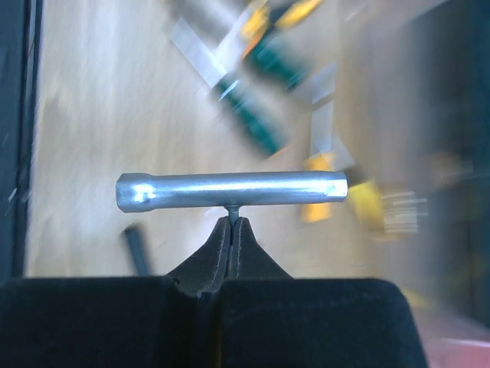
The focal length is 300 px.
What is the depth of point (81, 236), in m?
0.282
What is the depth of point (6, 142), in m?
0.260
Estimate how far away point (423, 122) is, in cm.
34.8
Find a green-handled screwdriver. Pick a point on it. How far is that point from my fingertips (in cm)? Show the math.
Where the fingertips would meet: pixel (234, 225), depth ≈ 14.9 cm
Green-handled screwdriver: pixel (256, 122), depth ≈ 28.8 cm
Forward = object depth − fingertip depth = 28.8 − 14.9 = 13.9 cm
Right of the fingertips ≈ 1.5 cm
Down from the fingertips ≈ -8.0 cm
Total distance = √(forward² + right² + down²) = √(13.9² + 1.5² + (-8.0)²) = 16.1 cm
